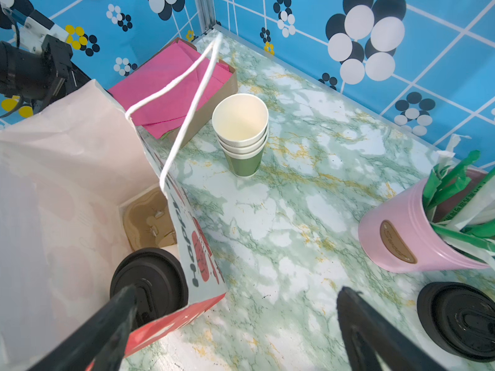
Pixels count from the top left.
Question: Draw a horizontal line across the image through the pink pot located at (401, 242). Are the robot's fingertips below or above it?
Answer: Below

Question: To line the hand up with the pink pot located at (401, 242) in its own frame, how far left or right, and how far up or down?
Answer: Right by 0.220 m, down by 0.099 m

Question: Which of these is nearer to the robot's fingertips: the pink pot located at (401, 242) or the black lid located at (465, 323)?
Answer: The pink pot

